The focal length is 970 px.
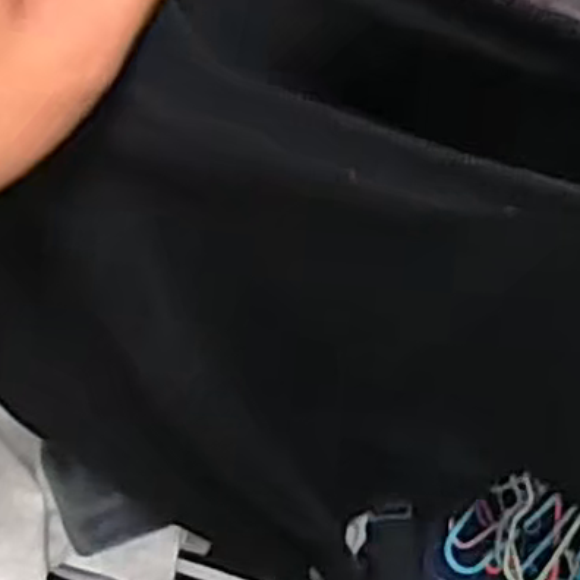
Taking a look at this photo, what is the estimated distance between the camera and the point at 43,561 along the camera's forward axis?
2.611ft

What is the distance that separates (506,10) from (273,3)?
2.93 inches

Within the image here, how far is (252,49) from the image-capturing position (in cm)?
31.8

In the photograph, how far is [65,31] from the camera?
0.828 feet

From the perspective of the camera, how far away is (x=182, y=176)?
1.058ft

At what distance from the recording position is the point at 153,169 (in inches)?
12.49

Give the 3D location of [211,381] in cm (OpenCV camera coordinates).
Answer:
(-3.6, 4.3, 45.5)

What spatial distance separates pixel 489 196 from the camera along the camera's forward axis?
12.69 inches

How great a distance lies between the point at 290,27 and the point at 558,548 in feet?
2.69

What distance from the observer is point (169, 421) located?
0.47 m

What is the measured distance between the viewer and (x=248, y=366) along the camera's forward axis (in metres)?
0.46

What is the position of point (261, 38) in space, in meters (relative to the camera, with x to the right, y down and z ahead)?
(-0.009, -0.081, 0.318)

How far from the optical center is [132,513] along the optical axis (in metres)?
0.80

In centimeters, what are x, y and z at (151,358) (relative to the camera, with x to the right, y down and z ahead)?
(-6.0, 3.0, 42.7)

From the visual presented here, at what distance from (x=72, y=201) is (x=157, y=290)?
7.4 centimetres
